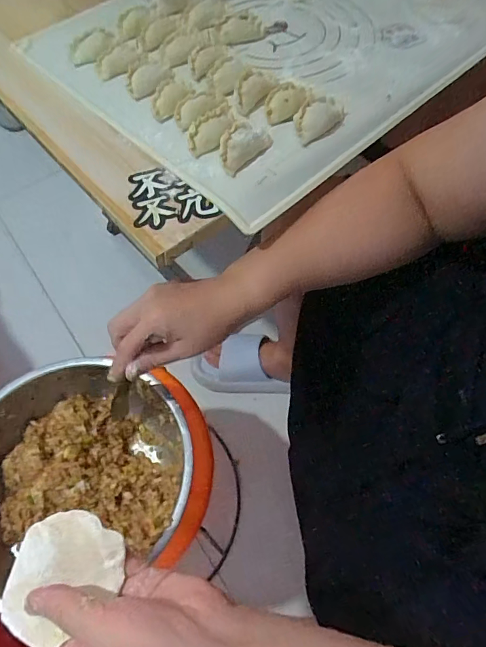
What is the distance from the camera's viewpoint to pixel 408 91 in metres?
0.45

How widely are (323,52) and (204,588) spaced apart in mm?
529

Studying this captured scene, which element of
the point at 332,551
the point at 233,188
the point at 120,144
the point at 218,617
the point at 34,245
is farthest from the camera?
the point at 34,245

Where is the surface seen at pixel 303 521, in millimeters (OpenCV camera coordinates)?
(83, 272, 590)

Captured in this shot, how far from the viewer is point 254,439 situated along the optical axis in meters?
0.83

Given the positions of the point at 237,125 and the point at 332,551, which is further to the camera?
the point at 332,551

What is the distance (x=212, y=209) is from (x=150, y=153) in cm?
9.2

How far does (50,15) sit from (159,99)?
1.135 feet

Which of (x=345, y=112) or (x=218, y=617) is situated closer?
(x=218, y=617)

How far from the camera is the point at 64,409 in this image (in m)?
0.47

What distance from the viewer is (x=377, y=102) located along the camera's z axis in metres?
0.44

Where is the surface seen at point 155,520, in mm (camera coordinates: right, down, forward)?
(-88, 197, 430)

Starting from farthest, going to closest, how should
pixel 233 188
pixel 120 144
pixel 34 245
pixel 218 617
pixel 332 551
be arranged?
1. pixel 34 245
2. pixel 332 551
3. pixel 120 144
4. pixel 233 188
5. pixel 218 617

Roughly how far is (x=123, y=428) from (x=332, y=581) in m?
0.31

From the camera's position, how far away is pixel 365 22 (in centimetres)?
50.4

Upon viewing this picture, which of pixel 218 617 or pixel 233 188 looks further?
pixel 233 188

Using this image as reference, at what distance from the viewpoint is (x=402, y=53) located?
484 mm

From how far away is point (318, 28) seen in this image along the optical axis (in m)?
0.51

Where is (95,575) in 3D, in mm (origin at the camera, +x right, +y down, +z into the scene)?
(-97, 165, 282)

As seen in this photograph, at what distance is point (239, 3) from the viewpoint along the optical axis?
542 mm

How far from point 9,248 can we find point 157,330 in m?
0.95

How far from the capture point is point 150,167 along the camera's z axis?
39.3cm

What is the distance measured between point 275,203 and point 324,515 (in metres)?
0.39
